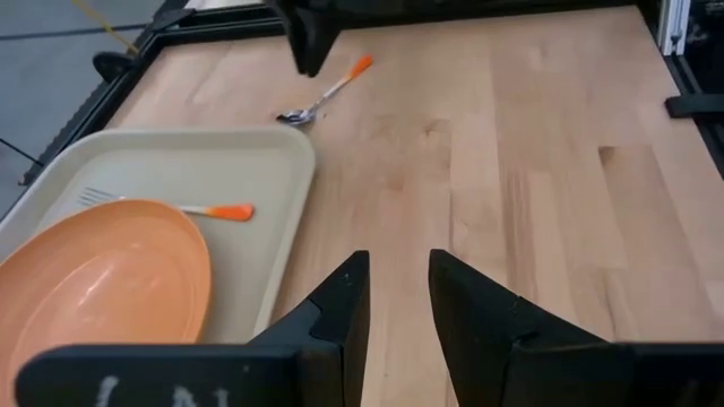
How far from the spoon located at (x=301, y=115) is the spot at pixel (x=574, y=24)? Report lengths in m. Number only.
Answer:
0.371
How far from the spot at pixel (x=317, y=282) is the spot at pixel (x=225, y=312)? Report lengths in m. Number only.
Answer:
0.087
How far from the spot at pixel (x=491, y=195) is the spot at pixel (x=490, y=123)? Report lengths in m. Number only.
Answer:
0.095
How far from the spot at pixel (x=157, y=213) is the spot at pixel (x=576, y=328)? Report lengths in m. Number only.
Answer:
0.395
Determine whether the spot at pixel (x=574, y=24) is positioned farther from the camera than the spot at pixel (x=490, y=123).
Answer:
Yes
At what distance from the camera does the spoon located at (x=301, y=115) appear? Report lengths in m. Number only.
Answer:
0.458
What's the depth of the spot at pixel (x=317, y=282) in this frame? Report lengths in m. Number only.
Answer:
0.330
